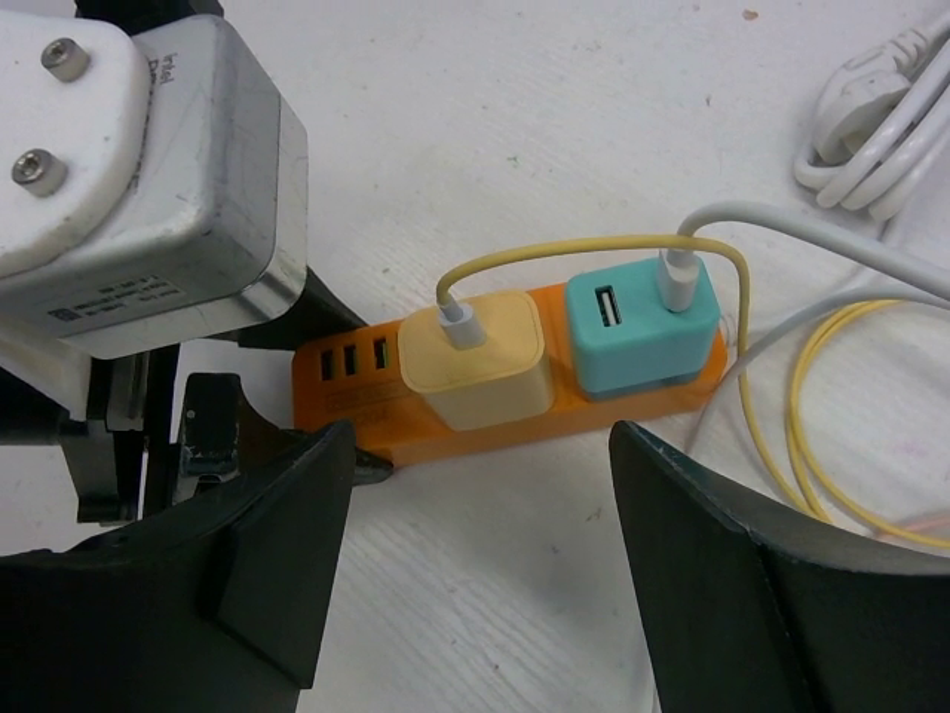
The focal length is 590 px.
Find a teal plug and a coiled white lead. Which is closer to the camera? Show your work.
Teal plug: pixel (639, 334), depth ≈ 16.4 cm
Coiled white lead: pixel (876, 119), depth ≈ 20.8 cm
Comparison: 16.4 < 20.8
Closer: teal plug
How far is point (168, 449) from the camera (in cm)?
15.5
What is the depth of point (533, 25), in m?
0.28
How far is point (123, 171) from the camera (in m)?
0.07
